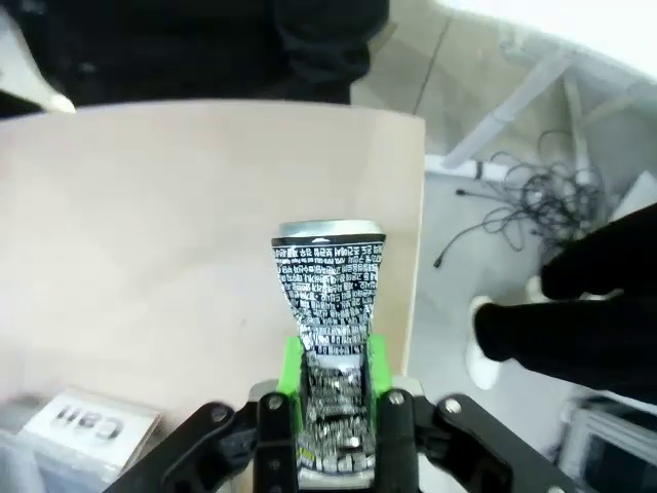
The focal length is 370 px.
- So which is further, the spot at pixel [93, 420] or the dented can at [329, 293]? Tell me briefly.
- My answer is the spot at pixel [93, 420].
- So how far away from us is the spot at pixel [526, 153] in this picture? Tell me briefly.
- It's about 1.199 m away.
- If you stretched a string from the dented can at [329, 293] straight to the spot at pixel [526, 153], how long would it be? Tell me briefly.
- About 1.354 m, straight-line.
